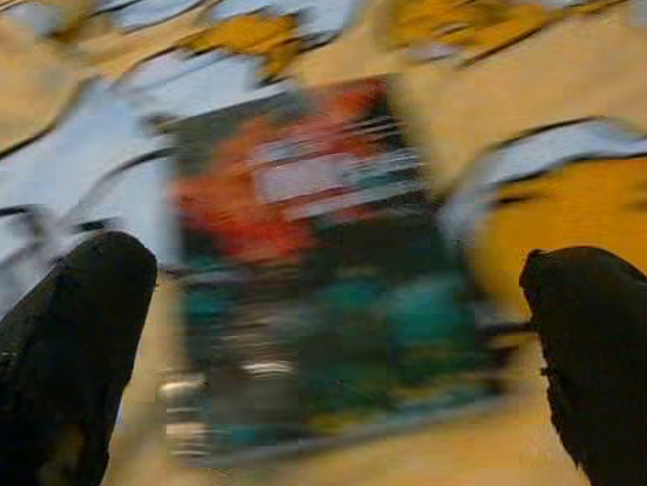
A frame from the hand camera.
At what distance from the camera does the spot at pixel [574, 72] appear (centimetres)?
Approx. 33.8 cm
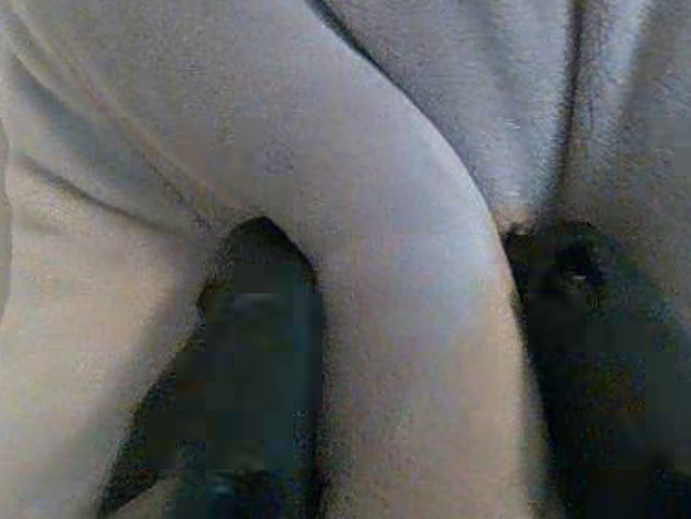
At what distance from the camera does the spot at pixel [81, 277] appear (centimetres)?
Approx. 10.7 cm
